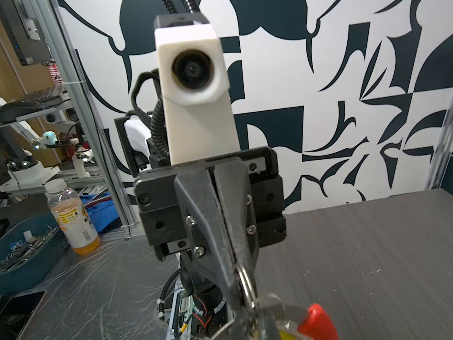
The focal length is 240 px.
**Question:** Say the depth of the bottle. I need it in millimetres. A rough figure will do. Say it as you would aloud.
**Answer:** five hundred ninety-five millimetres

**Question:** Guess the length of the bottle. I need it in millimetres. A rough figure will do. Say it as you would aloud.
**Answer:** two hundred three millimetres

